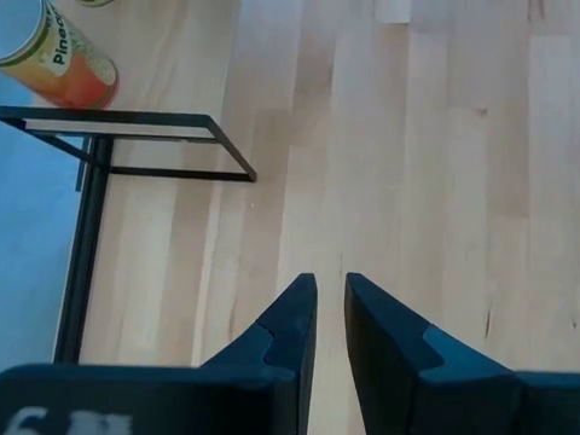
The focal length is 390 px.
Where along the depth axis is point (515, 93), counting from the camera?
Maybe 46.6 cm.

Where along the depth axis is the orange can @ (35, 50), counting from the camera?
Maybe 28.6 cm.

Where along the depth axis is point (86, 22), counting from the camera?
Maybe 39.3 cm.

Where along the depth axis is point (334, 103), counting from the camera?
Maybe 49.7 cm.

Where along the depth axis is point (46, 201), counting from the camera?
Maybe 148.1 cm.

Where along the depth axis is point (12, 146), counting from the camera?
Maybe 154.6 cm.

